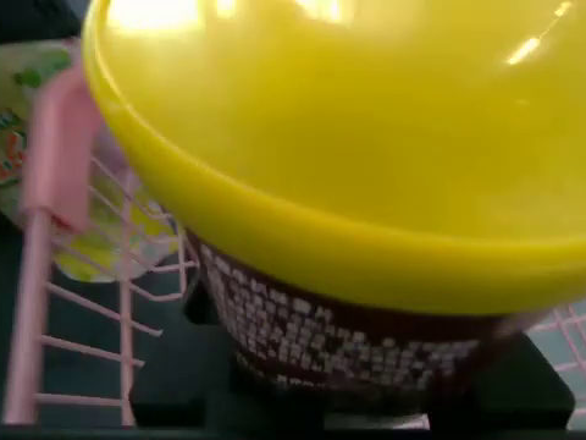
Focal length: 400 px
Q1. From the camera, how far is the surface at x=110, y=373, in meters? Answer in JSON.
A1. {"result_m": 0.345}

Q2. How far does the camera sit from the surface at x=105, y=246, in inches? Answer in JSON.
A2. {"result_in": 13.3}

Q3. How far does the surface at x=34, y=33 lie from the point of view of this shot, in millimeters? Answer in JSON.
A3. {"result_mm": 277}

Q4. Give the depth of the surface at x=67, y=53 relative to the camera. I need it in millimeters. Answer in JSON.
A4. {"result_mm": 260}

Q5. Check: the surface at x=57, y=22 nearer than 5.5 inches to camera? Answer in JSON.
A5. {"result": false}

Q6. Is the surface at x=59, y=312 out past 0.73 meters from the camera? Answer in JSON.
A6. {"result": false}

